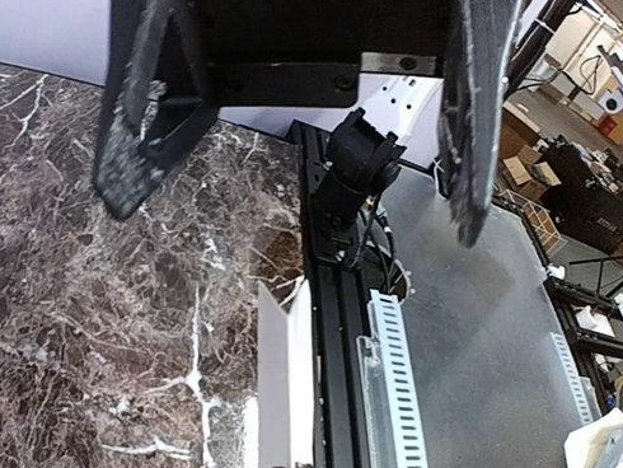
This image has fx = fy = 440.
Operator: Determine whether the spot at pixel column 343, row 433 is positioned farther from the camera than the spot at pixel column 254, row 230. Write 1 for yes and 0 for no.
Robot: 0
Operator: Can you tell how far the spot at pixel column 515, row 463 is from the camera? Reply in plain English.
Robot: It's roughly 43.4 cm from the lens.
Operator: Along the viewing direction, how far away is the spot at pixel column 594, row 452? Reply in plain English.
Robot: Estimated at 47.0 cm.
